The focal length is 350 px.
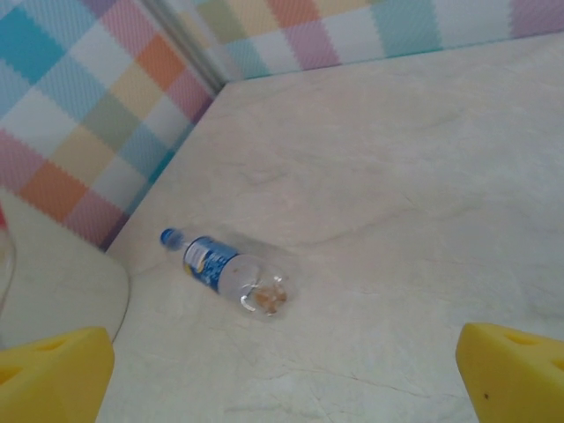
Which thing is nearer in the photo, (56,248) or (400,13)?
(56,248)

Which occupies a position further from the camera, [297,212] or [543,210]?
[297,212]

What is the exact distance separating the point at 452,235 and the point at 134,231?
530 millimetres

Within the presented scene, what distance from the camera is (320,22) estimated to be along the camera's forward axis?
1.873ft

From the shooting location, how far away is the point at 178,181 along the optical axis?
0.657 meters

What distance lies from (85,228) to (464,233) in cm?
65.9

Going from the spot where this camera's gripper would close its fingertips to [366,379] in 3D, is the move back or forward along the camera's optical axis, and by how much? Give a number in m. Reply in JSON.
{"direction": "forward", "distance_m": 0.207}

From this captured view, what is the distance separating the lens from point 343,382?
0.308 meters

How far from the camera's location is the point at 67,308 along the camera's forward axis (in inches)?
17.42

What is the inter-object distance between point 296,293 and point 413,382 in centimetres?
14.6

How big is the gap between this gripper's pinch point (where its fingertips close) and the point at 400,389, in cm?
24.1

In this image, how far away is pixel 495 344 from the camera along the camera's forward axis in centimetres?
7.7

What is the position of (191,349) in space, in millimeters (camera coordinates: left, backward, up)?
(104, -415, -165)

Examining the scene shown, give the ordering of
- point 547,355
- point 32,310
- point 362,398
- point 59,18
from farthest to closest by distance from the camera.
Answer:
point 59,18 → point 32,310 → point 362,398 → point 547,355

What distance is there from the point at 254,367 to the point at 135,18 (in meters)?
0.695

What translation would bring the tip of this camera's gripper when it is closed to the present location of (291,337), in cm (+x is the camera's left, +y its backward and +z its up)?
(-1.2, -26.6, -9.4)

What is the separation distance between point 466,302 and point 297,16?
517 mm

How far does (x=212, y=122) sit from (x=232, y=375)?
0.517 metres

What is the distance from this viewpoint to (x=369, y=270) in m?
0.356

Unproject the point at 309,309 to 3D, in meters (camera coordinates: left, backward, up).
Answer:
(-0.034, -0.366, -0.103)

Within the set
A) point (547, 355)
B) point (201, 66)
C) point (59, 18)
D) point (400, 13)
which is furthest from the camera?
point (201, 66)

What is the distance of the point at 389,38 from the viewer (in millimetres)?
533

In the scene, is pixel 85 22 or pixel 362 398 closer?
pixel 362 398

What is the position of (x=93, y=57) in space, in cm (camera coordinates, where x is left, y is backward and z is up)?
(34.6, -64.5, 29.1)

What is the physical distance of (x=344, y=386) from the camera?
0.306 meters

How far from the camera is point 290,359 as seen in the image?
345 mm

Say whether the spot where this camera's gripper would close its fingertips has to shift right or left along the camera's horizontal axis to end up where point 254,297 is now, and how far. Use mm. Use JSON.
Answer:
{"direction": "left", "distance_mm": 25}
